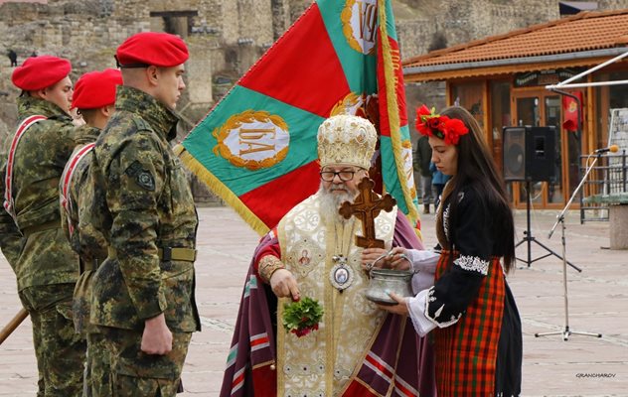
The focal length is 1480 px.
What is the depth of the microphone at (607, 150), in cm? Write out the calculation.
Edges: (593, 153), (619, 147)
True size parallel to the image plane: about 33.0 cm
Size in the image = sqrt((619 - 593)^2 + (153 - 147)^2) = 27 px
Depth = focal length * true size / size in the image = 1480 * 33.0 / 27 = 1808.9 cm
